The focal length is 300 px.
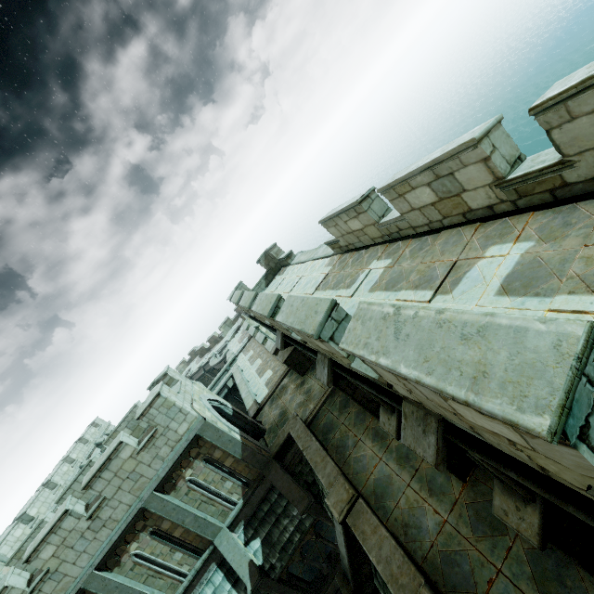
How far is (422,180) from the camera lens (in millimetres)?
5297

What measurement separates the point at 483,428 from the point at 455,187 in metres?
4.06

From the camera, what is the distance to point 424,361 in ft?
7.49

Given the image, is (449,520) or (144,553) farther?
(144,553)

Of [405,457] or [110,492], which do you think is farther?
[110,492]

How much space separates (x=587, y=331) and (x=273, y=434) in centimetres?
1567

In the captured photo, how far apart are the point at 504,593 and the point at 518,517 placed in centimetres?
306

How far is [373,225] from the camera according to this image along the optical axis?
7535mm

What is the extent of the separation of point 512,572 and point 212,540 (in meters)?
11.0

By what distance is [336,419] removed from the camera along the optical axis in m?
12.4

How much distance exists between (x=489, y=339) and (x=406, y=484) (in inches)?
323

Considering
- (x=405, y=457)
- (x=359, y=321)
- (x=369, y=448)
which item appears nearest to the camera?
(x=359, y=321)

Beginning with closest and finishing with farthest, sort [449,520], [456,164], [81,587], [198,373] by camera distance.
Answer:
[456,164] → [449,520] → [81,587] → [198,373]

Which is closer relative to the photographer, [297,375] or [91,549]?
[91,549]

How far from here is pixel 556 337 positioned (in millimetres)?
1583

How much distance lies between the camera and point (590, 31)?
67.1 metres

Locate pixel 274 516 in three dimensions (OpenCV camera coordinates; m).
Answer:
(-0.95, 9.20, 12.45)

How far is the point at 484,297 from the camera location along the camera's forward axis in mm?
4027

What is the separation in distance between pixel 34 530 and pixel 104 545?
5124 millimetres

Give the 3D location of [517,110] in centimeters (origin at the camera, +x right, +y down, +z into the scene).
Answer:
(5372, -4535, 7238)

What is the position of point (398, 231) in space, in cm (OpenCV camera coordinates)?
(242, -156, 708)

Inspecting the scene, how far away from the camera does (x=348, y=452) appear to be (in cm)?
1065

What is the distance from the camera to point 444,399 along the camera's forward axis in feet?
7.80
